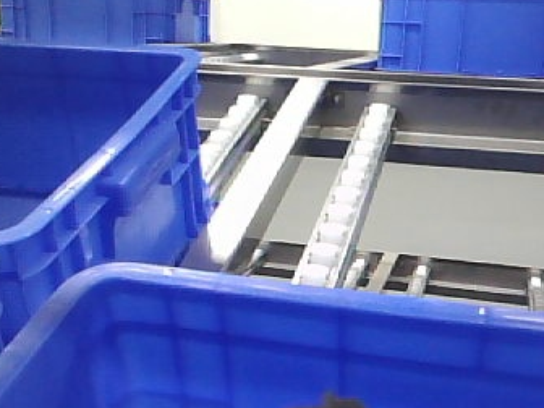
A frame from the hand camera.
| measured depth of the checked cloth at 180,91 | no checked cloth in this image |
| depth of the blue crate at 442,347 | 38.8 cm |
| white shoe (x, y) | not in this picture |
